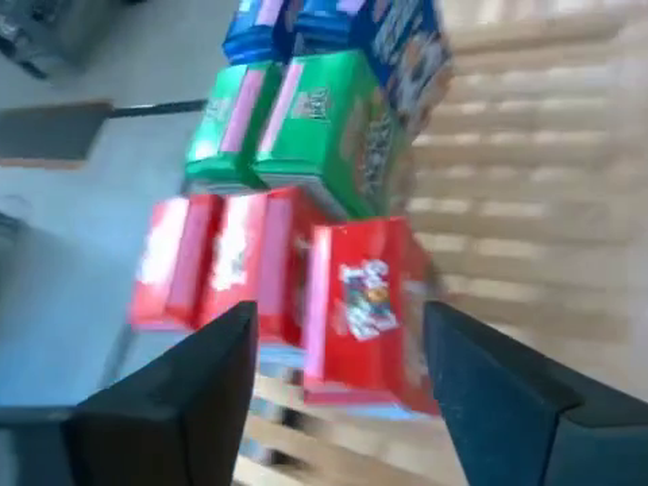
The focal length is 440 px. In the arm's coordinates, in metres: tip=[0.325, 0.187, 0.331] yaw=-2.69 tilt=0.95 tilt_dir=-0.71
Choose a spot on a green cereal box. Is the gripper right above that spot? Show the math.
Green cereal box: pixel (332, 146)
Going straight down, the gripper lands at: (475, 406)
Gap right in the image ≈ -0.026 m
Gap up in the image ≈ 0.107 m
Image right, in the arm's axes = (cos(yaw), sin(yaw)) = (cos(-2.69), sin(-2.69)) = (-0.900, -0.436)
Image up, in the arm's axes = (-sin(yaw), cos(yaw)) = (0.436, -0.900)
Move = gap right × image right + gap up × image up = -0.026 × (-0.900, -0.436) + 0.107 × (0.436, -0.900) = (0.070, -0.085) m
New position = tip + move = (0.325, 0.187) + (0.070, -0.085) = (0.395, 0.102) m
Length of the move = √(0.070² + (-0.085)²) = 0.110 m
Lined up (within 0.02 m)? 0.110 ≥ 0.02, so no
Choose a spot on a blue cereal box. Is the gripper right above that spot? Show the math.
Blue cereal box: pixel (259, 35)
Going straight down, the gripper lands at: (475, 406)
Gap right in the image ≈ -0.062 m
Gap up in the image ≈ 0.195 m
Image right, in the arm's axes = (cos(yaw), sin(yaw)) = (cos(-2.69), sin(-2.69)) = (-0.900, -0.436)
Image up, in the arm's axes = (-sin(yaw), cos(yaw)) = (0.436, -0.900)
Move = gap right × image right + gap up × image up = -0.062 × (-0.900, -0.436) + 0.195 × (0.436, -0.900) = (0.141, -0.148) m
New position = tip + move = (0.325, 0.187) + (0.141, -0.148) = (0.466, 0.039) m
Length of the move = √(0.141² + (-0.148)²) = 0.204 m
Lined up (within 0.02 m)? 0.204 ≥ 0.02, so no
